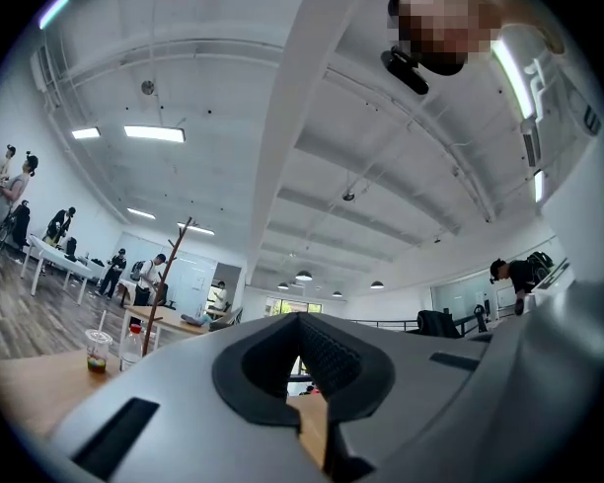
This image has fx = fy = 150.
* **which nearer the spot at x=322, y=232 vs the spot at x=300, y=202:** The spot at x=300, y=202.
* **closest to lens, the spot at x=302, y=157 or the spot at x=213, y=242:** The spot at x=302, y=157.
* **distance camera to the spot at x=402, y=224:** 13.8 ft.
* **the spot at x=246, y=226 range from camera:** 17.2 ft.
